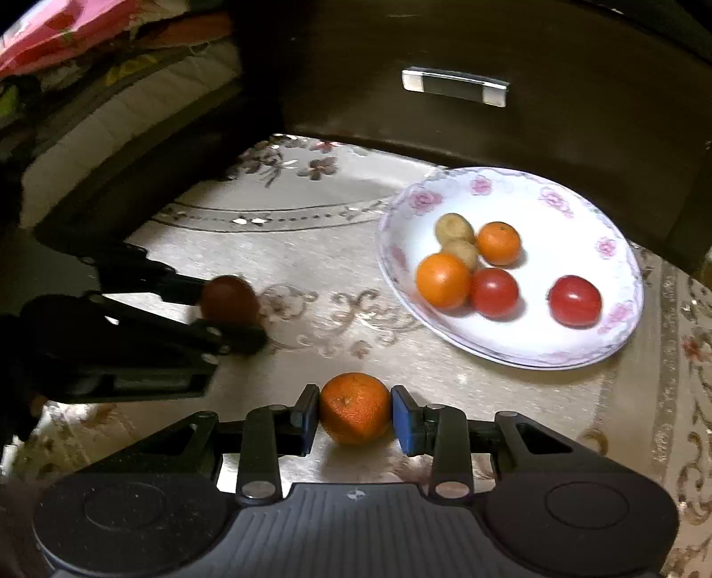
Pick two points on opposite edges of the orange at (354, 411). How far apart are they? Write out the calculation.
Physical span ≈ 2.9 cm
Edges: (353, 372), (356, 444)
Span in pixels = √((356 - 353)² + (444 - 372)²) = 72 px
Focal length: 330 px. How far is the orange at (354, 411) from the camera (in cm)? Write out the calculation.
Distance = focal length · physical span / span in pixels = 330 · 2.9 / 72 = 13.3 cm
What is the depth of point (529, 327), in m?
0.18
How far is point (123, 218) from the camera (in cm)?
27.6
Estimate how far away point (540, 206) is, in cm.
22.4
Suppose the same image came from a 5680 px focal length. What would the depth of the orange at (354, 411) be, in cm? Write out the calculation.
Distance = focal length · physical span / span in pixels = 5680 · 2.9 / 72 = 228.8 cm
